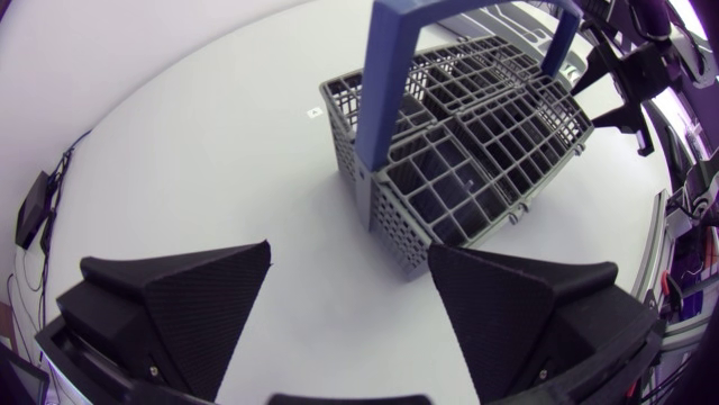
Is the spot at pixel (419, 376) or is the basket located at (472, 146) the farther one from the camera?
The spot at pixel (419, 376), by depth.
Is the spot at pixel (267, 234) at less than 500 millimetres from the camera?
yes
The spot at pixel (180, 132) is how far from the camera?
It's 327 millimetres away.
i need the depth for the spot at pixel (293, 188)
Depth: 271 millimetres.
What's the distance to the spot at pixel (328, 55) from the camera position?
Its depth is about 385 millimetres.
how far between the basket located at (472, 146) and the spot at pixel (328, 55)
roughly 323 millimetres
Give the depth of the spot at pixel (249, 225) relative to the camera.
I'd say 253 millimetres.
